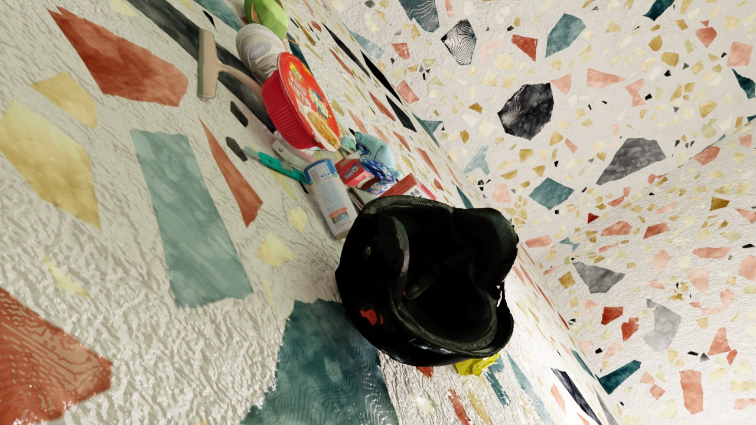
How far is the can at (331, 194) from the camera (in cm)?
92.6
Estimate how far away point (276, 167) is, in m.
0.885
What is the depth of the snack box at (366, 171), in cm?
123.9
